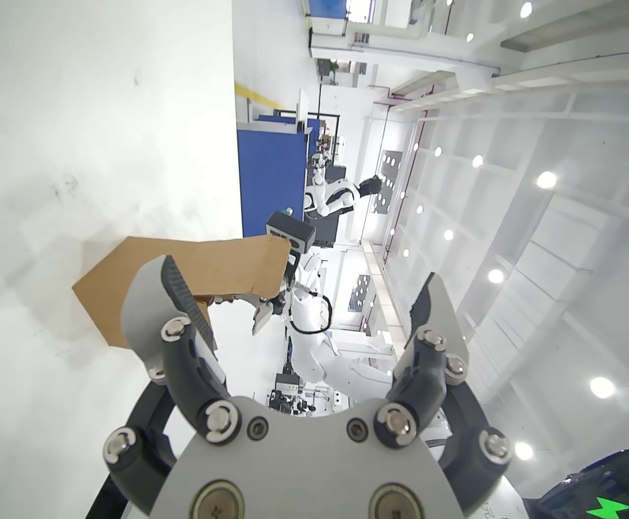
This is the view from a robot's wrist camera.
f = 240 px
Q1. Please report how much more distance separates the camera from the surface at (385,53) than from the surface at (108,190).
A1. 14.2 feet.

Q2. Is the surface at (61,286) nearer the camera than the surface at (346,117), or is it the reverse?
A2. The surface at (61,286).

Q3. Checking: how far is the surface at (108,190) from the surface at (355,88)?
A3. 25.3 feet.

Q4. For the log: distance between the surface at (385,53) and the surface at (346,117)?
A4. 6.4 feet.

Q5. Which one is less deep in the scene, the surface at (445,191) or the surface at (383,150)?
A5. The surface at (445,191).

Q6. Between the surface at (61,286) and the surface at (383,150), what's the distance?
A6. 25.3 feet.

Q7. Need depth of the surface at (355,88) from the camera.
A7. 20.2 feet.

